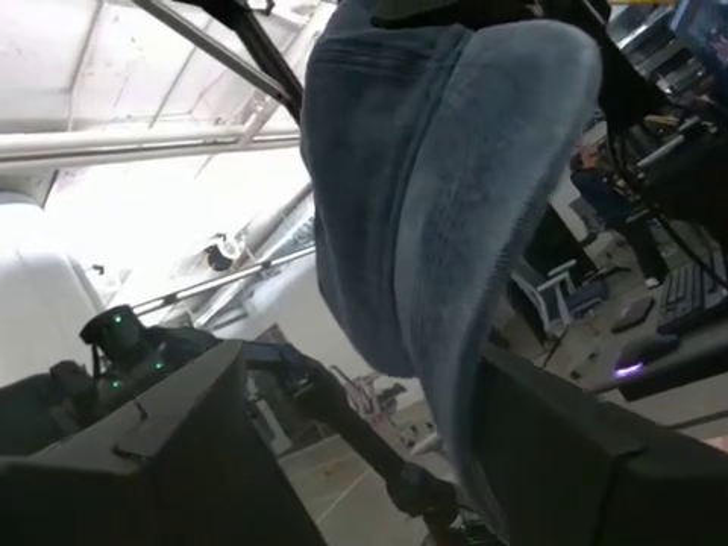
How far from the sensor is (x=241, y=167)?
4.094 meters

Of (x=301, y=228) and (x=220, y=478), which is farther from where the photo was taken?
(x=301, y=228)

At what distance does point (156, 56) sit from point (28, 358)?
1820 millimetres

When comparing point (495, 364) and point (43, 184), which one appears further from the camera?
point (43, 184)

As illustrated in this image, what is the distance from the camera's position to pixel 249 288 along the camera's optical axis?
5194mm

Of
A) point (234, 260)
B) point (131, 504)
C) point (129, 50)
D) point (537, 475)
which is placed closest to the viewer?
point (131, 504)

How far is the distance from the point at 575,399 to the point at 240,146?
143.82 inches

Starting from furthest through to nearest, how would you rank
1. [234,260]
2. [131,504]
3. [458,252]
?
[234,260], [458,252], [131,504]

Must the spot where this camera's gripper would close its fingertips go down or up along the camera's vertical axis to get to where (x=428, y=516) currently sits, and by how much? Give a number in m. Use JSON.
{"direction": "down", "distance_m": 0.418}

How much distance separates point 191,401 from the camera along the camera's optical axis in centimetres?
7.0

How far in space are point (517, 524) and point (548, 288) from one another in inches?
174.79

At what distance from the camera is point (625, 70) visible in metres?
0.458

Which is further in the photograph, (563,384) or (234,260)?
(234,260)

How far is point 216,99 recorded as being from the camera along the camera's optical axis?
333.0 centimetres

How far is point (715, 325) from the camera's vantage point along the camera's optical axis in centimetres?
98.7

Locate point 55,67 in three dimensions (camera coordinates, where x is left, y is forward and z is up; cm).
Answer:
(158.5, 235.8, 106.0)

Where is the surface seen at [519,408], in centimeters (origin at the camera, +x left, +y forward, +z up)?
(-2.6, 8.5, -2.3)

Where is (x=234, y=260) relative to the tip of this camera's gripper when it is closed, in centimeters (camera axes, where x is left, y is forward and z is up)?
(136.3, 492.3, 15.5)

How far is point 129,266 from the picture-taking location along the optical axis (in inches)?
160.61

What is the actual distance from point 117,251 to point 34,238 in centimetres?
118.6

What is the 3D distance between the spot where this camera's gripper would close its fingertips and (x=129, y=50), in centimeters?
305.4

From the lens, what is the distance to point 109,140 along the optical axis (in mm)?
2695

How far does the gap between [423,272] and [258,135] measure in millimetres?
3712

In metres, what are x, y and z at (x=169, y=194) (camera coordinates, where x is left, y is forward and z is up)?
(1.557, 3.773, 0.624)

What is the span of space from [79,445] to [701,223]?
610 mm

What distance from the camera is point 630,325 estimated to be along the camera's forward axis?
123.2 cm

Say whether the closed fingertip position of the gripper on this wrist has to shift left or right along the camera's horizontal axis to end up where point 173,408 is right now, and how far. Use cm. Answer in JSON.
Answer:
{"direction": "left", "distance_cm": 2.6}
